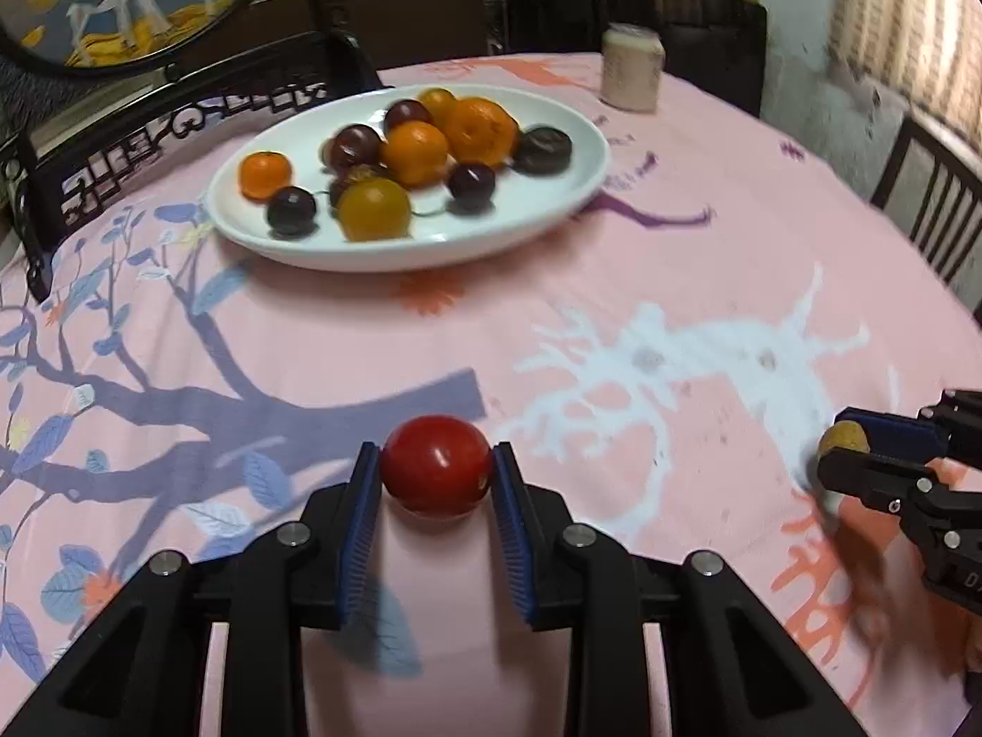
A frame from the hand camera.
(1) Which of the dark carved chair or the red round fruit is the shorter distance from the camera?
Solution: red round fruit
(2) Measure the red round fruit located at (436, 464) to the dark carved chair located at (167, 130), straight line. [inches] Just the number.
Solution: 15.8
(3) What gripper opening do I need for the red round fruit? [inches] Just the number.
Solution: 1.2
